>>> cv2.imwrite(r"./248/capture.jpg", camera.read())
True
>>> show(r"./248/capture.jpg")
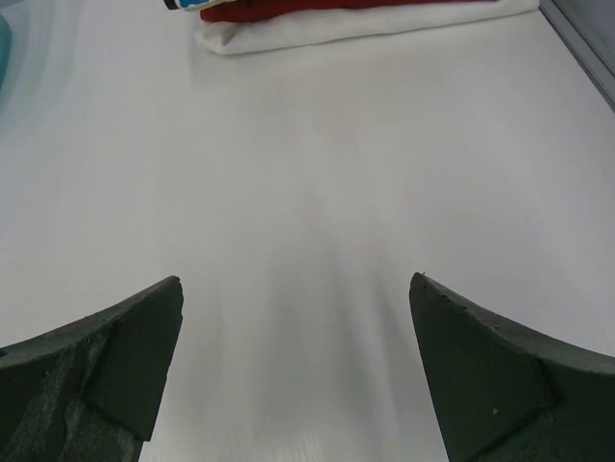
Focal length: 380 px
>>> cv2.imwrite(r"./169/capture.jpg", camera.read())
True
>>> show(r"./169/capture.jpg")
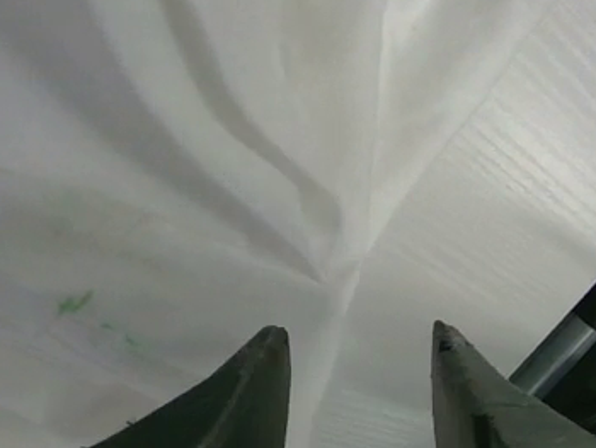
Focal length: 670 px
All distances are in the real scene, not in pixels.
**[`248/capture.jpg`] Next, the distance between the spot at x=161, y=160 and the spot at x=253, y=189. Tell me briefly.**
Roughly 0.085 m in a straight line.

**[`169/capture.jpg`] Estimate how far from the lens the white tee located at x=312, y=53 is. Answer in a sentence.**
I'd say 0.169 m.

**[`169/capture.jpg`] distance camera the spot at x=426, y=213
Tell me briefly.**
Roughly 0.209 m from the viewpoint.

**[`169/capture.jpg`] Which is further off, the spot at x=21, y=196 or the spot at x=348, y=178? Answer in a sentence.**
The more distant is the spot at x=348, y=178.

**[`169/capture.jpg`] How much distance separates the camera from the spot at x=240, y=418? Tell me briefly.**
0.093 m from the camera.

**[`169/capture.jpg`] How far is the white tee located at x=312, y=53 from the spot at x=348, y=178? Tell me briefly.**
Best guess: 0.038 m.

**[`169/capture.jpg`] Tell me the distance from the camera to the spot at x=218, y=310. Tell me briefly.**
About 0.196 m.

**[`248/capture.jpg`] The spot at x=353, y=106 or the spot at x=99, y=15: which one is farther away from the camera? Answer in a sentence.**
The spot at x=99, y=15 is farther.

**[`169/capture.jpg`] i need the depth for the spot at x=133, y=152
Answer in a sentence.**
It's roughly 0.168 m from the lens.

